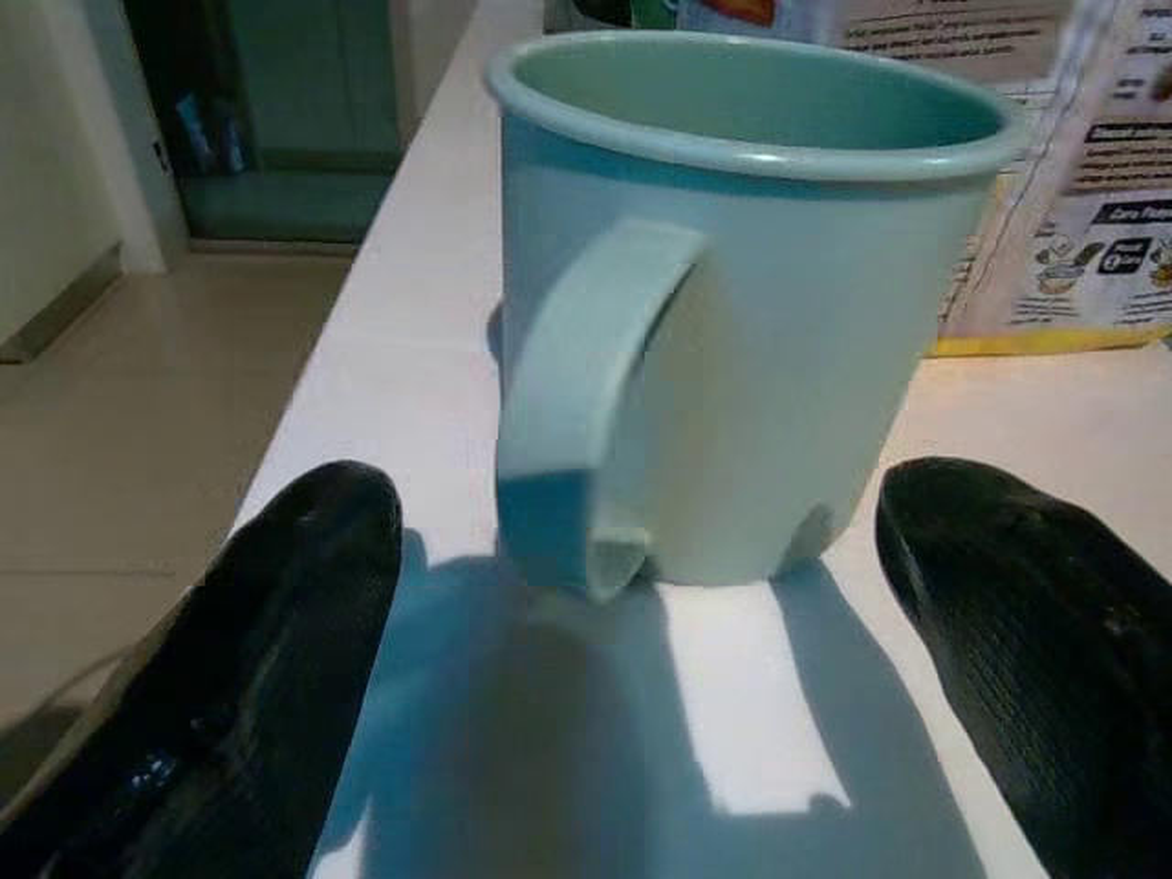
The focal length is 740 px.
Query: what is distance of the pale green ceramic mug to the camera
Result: Approximately 9.7 cm.
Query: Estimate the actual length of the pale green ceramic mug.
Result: Approximately 10.3 cm.
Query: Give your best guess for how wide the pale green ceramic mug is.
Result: Approximately 7.1 cm.
